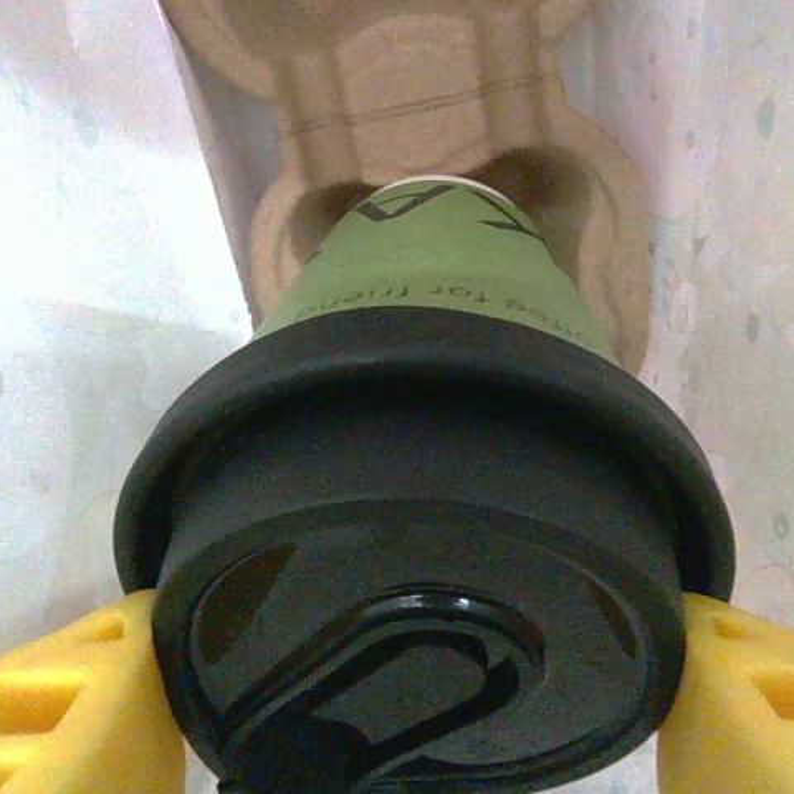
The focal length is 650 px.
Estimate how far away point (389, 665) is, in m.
0.08
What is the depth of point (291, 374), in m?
0.07
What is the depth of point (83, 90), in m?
0.12
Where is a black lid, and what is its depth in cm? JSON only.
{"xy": [419, 528], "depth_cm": 7.0}
